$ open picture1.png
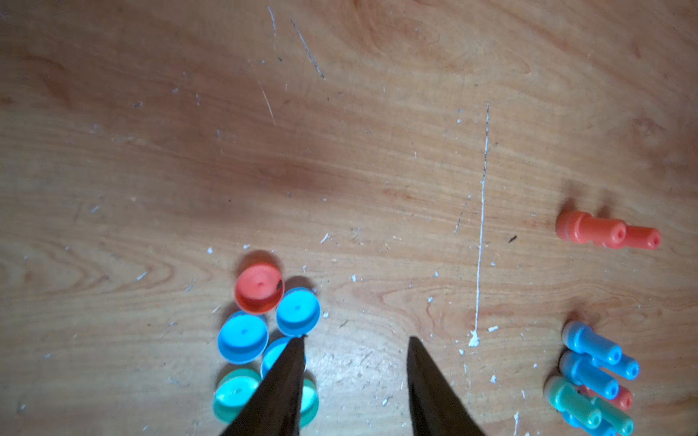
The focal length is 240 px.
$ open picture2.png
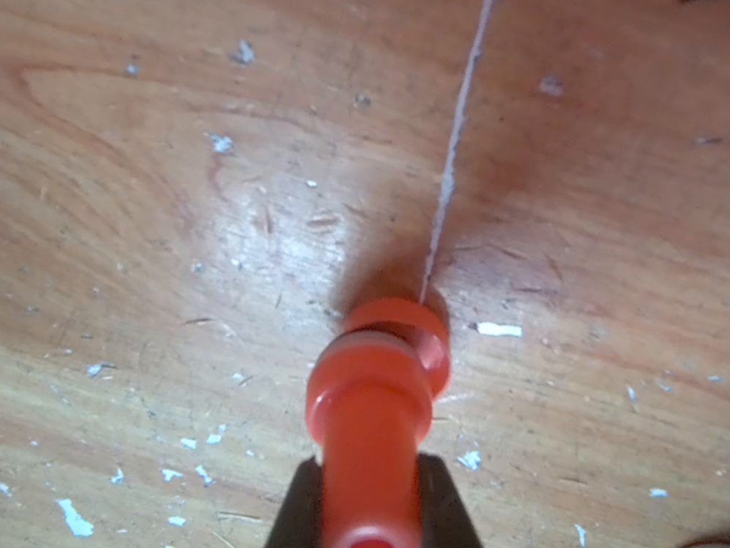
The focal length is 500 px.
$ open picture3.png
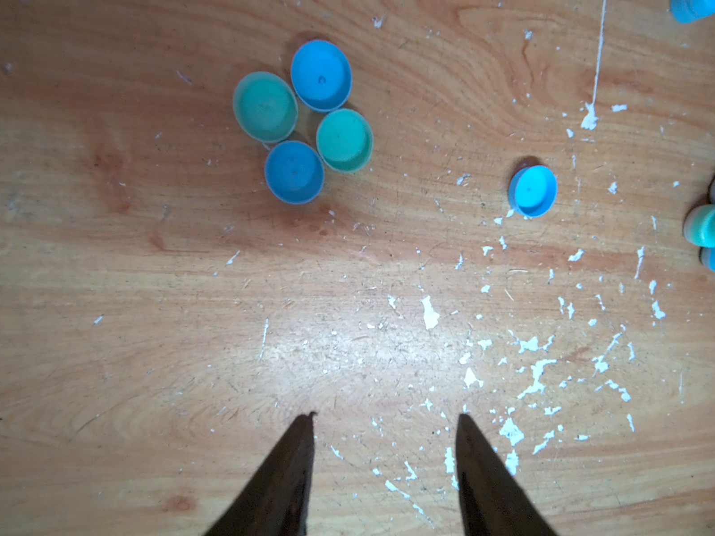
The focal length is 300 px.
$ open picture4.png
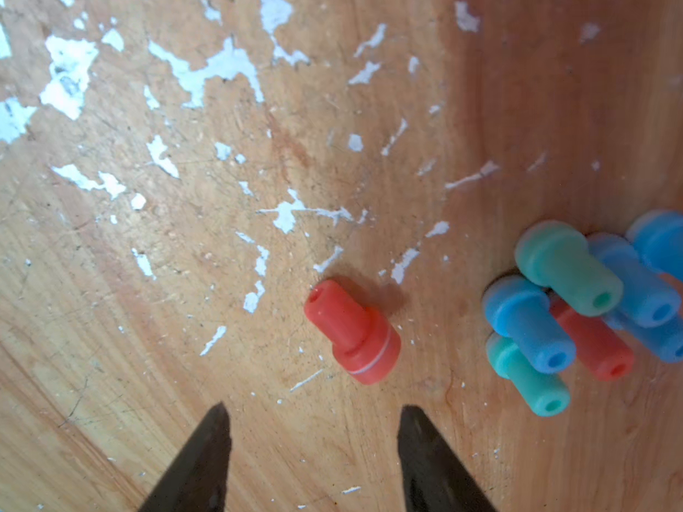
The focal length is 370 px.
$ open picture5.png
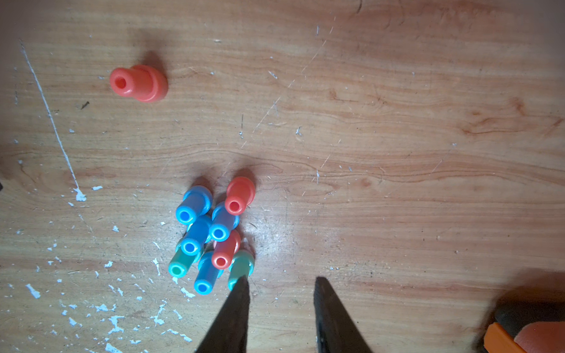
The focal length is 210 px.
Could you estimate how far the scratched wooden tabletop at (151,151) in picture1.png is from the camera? 12.4 centimetres.
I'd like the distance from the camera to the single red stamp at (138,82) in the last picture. 15.0 centimetres.
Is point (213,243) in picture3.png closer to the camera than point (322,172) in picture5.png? Yes.
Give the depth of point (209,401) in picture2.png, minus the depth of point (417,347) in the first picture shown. 5.5 centimetres.
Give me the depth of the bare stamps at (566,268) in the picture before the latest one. 14.6 centimetres.
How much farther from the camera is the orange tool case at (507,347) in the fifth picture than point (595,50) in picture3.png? 7.6 centimetres.
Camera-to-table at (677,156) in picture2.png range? 8.8 centimetres.
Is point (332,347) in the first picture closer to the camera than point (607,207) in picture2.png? No.
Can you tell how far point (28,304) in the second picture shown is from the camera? 12.8 centimetres.
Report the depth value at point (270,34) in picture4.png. 10.4 centimetres.
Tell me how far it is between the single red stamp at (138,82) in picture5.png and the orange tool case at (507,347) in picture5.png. 41.0 centimetres.
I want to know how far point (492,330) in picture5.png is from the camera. 24.4 centimetres.
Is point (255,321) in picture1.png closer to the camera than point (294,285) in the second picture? No.
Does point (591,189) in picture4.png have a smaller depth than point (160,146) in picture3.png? No.
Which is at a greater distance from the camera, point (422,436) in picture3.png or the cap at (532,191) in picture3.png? Point (422,436) in picture3.png.
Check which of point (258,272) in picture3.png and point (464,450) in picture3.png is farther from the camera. Point (258,272) in picture3.png.
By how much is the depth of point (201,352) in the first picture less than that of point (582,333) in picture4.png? 3.2 centimetres.
